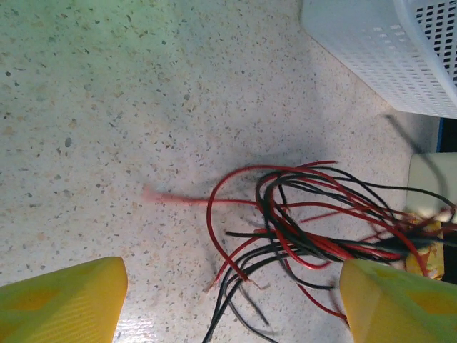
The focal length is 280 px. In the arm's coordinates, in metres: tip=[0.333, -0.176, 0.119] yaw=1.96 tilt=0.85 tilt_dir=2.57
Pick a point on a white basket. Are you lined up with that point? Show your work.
White basket: at (397, 43)
Going straight down, the gripper lands at: (116, 222)
Offset right in the picture: about 0.198 m
Offset up in the picture: about 0.137 m
Picture right, in the arm's axes = (cos(yaw), sin(yaw)) = (cos(1.96), sin(1.96)) = (-0.379, 0.925)
Picture up, in the arm's axes = (-sin(yaw), cos(yaw)) = (-0.925, -0.379)
Move = offset right * picture right + offset up * picture up = 0.198 * (-0.379, 0.925) + 0.137 * (-0.925, -0.379) = (-0.202, 0.131) m
New position = tip + move = (0.333, -0.176) + (-0.202, 0.131) = (0.131, -0.045) m
Length of the move = sqrt((-0.202)^2 + 0.131^2) = 0.241 m
Lined up (within 0.02 m)? 0.241 >= 0.02, so no
